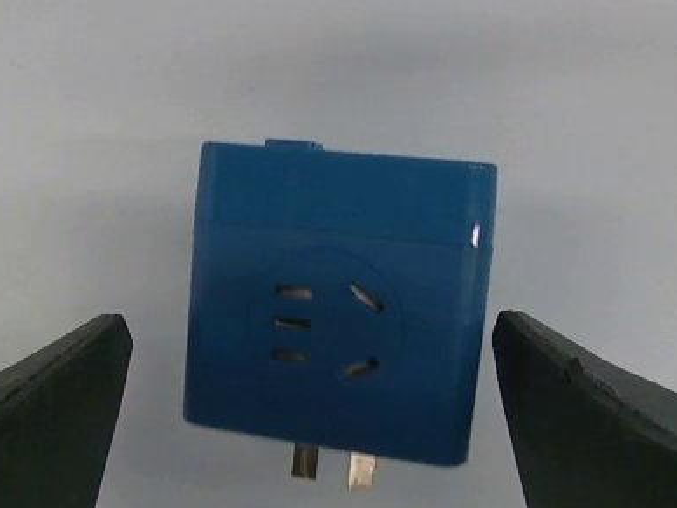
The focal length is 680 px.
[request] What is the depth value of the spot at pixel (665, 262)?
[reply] about 17.3 cm
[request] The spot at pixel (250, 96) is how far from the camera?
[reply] about 19.0 cm
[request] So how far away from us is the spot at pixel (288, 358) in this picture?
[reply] about 13.1 cm
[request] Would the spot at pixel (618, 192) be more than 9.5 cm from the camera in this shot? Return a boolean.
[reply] true
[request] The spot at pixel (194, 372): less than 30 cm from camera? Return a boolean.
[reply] true
